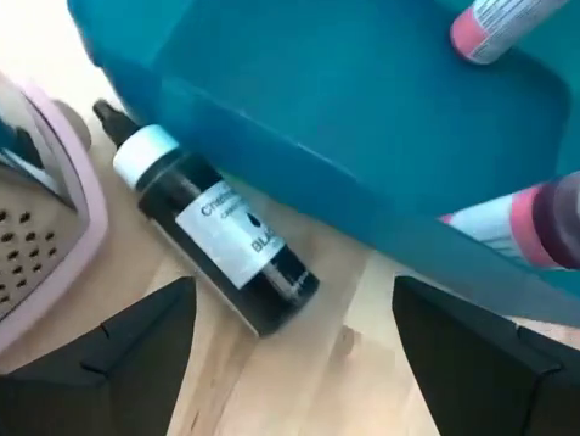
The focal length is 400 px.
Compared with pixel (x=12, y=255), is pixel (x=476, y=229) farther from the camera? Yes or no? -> yes
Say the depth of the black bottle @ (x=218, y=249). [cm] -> 15.1 centimetres
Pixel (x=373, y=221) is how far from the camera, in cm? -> 16.3 centimetres
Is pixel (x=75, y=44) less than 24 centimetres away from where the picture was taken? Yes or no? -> yes
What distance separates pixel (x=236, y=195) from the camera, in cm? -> 16.5 centimetres
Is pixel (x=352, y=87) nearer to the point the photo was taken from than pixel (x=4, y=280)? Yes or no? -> no
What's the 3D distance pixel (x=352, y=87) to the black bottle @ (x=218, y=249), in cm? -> 13.0 centimetres
